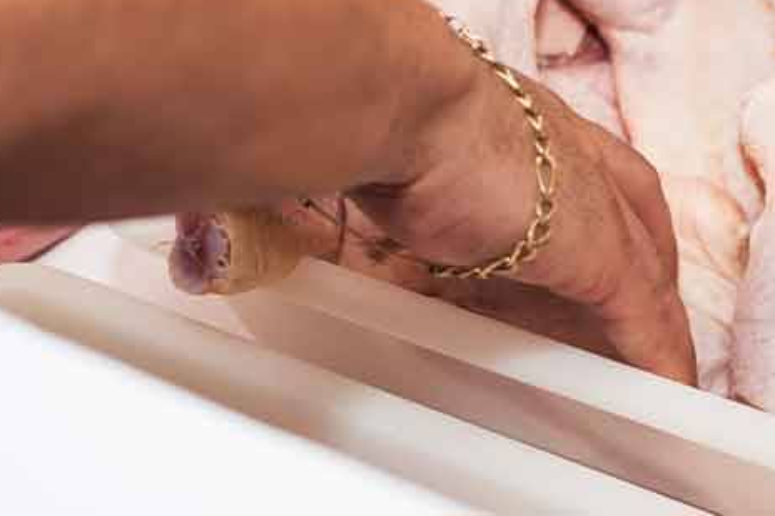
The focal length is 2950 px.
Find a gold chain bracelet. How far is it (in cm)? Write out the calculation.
Location: (540, 169)
Edge pixels: (480, 39), (520, 266)
Apparent span = √((520 - 480)² + (266 - 39)²) = 230 px
Actual span ≈ 7.0 cm
Distance from the camera = focal length · actual span / apparent span = 2950 · 7.0 / 230 = 89.8 cm
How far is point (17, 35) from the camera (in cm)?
65.7
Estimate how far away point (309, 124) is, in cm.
74.9
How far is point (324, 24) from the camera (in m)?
0.743
